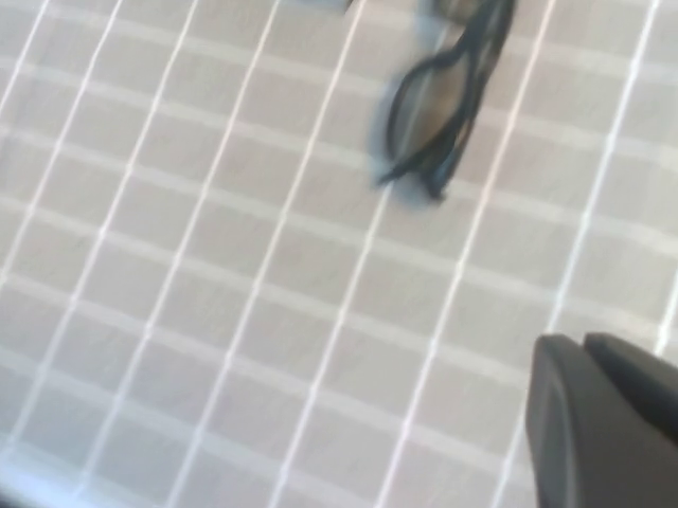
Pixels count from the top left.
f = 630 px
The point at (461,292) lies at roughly 12.5 inches from the camera.
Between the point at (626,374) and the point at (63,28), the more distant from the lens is the point at (63,28).
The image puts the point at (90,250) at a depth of 13.9 inches.
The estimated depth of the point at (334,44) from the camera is 14.1 inches.
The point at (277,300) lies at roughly 13.1 inches from the camera.
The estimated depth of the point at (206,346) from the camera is 13.1 inches.
